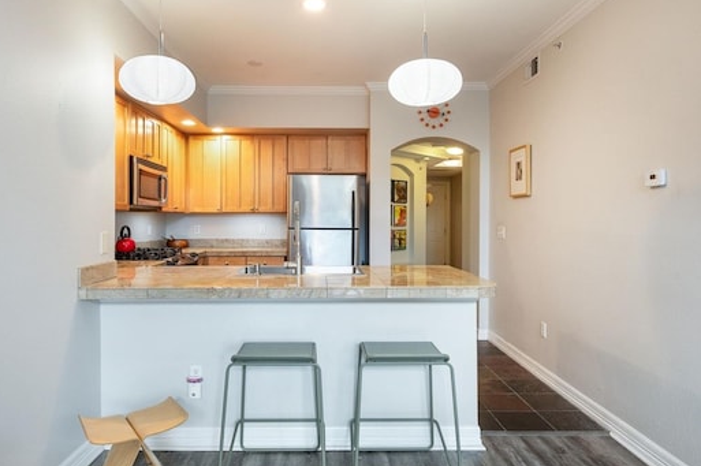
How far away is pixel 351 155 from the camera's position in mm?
4912

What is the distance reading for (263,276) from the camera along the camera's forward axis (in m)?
2.53

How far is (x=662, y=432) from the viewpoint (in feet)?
7.40

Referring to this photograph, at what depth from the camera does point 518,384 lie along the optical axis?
10.9ft

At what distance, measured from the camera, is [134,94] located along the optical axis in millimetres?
2206

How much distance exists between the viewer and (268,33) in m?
3.22

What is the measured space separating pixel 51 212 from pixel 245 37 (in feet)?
6.78

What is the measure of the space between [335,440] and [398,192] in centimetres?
504

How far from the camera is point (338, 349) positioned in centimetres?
234

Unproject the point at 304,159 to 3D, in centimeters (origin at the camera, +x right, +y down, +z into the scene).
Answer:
(-53, -83, 491)

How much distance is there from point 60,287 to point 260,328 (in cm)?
97

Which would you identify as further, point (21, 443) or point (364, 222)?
point (364, 222)

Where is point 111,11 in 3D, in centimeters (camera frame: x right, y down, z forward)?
(-138, -128, 245)

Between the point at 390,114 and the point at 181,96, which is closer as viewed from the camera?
the point at 181,96

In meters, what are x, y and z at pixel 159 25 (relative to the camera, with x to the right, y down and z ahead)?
(-1.35, -1.46, 3.02)

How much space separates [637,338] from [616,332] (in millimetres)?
170

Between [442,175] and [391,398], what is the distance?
7408 millimetres

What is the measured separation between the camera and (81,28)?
211 centimetres

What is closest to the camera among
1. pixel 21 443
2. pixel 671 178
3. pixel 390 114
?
pixel 21 443

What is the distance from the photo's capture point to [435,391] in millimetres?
2382

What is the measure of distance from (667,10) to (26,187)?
10.0 ft

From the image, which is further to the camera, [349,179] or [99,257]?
[349,179]

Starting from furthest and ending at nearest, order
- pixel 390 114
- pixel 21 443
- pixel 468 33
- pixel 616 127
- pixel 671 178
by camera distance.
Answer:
pixel 390 114 → pixel 468 33 → pixel 616 127 → pixel 671 178 → pixel 21 443
